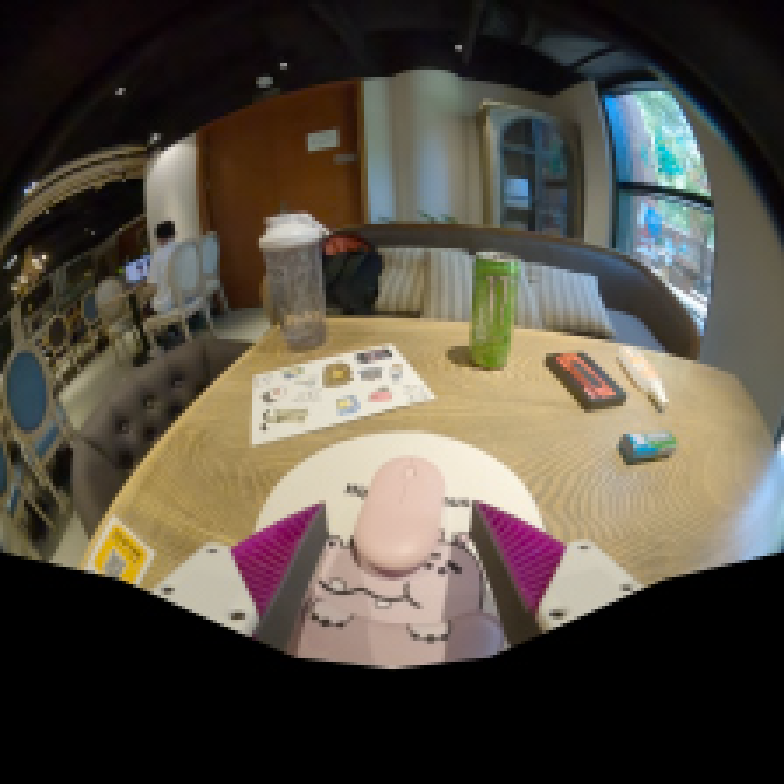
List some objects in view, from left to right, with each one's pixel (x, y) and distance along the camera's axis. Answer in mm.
1. blue upholstered chair: [187, 285], 2038 mm
2. blue upholstered chair: [208, 246], 2354 mm
3. white sticker sheet: [288, 400], 376 mm
4. clear shaker bottle: [292, 246], 380 mm
5. round white mouse pad: [337, 477], 269 mm
6. black backpack: [351, 267], 1271 mm
7. pink computer mouse: [397, 530], 203 mm
8. striped pillow: [404, 271], 1272 mm
9. striped pillow: [449, 274], 1134 mm
10. green drink can: [495, 285], 341 mm
11. striped pillow: [568, 302], 1013 mm
12. black red cassette tape: [579, 372], 369 mm

